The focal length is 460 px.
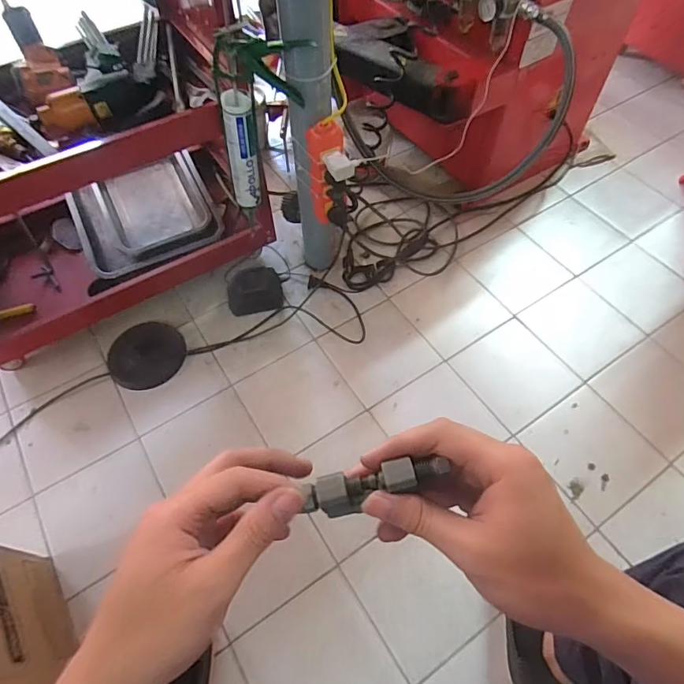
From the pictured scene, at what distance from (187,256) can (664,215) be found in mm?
1141

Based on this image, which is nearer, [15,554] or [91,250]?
[15,554]

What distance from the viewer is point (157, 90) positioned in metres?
0.81

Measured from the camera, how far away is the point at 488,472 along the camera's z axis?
23.5 centimetres

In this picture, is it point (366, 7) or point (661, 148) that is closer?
point (366, 7)

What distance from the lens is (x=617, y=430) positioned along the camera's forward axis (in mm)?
864

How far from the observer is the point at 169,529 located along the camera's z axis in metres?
0.23

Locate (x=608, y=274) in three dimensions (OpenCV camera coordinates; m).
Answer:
(0.613, -0.155, 1.057)

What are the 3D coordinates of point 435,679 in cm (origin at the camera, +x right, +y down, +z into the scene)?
(13.7, 49.4, 67.2)

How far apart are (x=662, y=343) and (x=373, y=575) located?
76.9 centimetres

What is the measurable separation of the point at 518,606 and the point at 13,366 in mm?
1017

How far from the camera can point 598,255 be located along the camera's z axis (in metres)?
1.08

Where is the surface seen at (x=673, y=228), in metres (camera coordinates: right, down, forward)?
(0.788, -0.269, 1.094)

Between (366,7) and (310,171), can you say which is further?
(366,7)

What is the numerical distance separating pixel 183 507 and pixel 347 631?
1.980ft

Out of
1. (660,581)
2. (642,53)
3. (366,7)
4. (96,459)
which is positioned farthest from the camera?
(642,53)

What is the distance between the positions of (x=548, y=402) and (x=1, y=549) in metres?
0.95

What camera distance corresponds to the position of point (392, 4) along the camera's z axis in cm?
97.9

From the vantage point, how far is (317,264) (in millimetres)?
1052

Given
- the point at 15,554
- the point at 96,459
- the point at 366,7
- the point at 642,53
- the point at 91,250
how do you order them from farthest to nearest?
the point at 642,53, the point at 366,7, the point at 91,250, the point at 96,459, the point at 15,554

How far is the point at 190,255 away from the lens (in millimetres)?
1034

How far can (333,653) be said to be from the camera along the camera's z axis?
70.1 cm

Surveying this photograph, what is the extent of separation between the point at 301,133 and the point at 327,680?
0.87 meters
